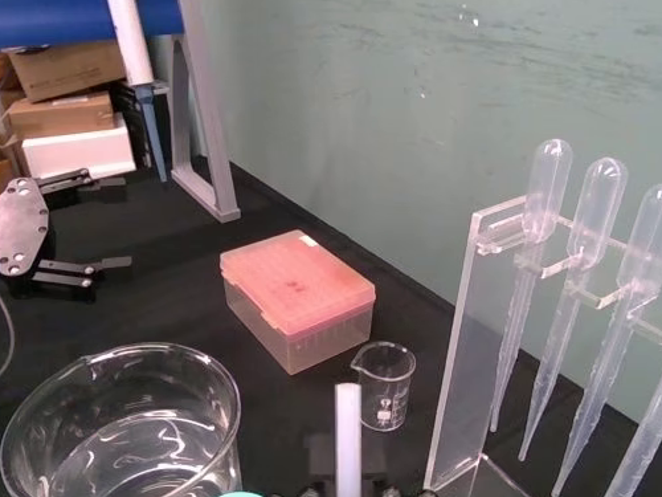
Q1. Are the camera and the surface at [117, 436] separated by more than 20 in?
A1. Nope.

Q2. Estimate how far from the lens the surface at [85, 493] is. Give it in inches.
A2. 9 in.

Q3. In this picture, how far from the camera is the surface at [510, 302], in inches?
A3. Maybe 10 in.

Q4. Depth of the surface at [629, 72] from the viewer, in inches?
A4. Its depth is about 22 in.

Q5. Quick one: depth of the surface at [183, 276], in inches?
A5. It's 20 in away.

